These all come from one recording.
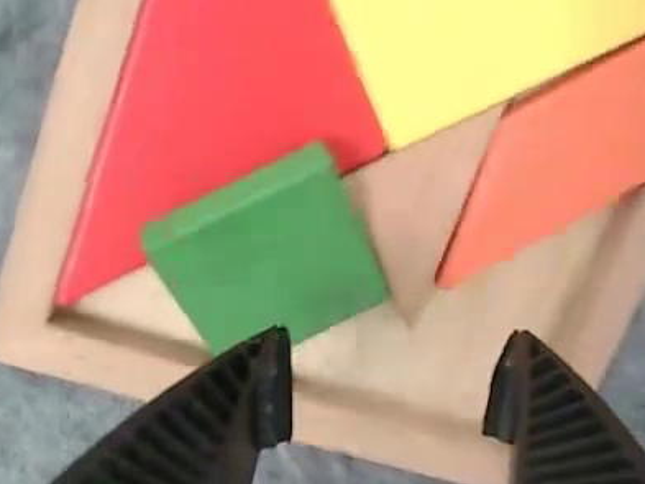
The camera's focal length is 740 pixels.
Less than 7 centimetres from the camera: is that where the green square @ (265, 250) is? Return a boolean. false
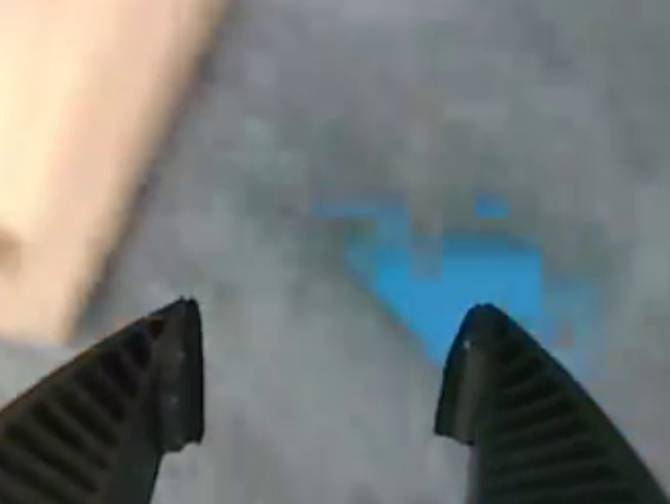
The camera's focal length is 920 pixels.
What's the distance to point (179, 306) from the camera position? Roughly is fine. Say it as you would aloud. twelve centimetres
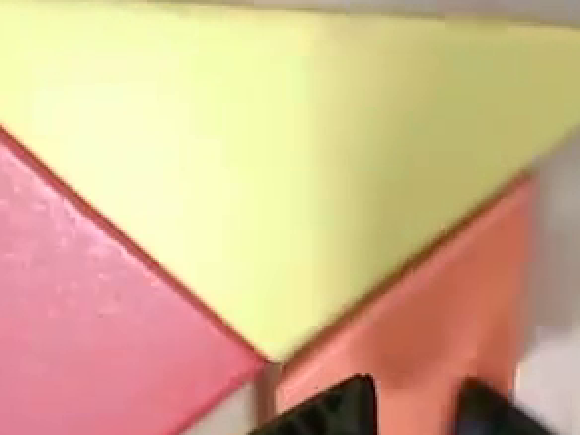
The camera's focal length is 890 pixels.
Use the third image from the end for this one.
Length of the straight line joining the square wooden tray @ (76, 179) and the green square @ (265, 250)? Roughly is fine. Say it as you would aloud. four centimetres
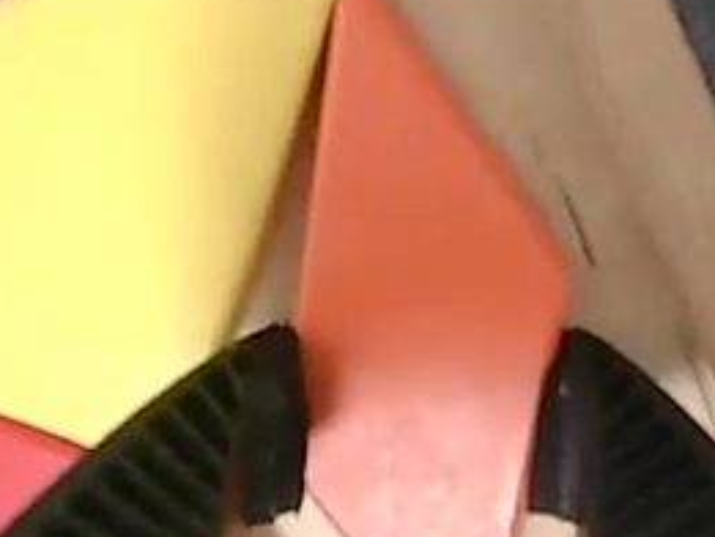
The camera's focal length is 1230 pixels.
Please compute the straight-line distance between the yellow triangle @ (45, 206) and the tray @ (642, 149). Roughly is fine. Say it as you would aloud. six centimetres
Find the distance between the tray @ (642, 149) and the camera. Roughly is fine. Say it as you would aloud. eleven centimetres
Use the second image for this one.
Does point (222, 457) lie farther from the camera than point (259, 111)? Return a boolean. true
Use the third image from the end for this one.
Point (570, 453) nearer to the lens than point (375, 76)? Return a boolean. true
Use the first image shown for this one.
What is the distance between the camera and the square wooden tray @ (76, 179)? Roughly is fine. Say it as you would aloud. fourteen centimetres
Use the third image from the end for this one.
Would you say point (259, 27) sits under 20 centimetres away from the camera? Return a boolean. true
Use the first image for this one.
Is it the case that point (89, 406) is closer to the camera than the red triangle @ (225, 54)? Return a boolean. false
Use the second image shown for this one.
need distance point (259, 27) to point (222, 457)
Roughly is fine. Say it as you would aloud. seven centimetres
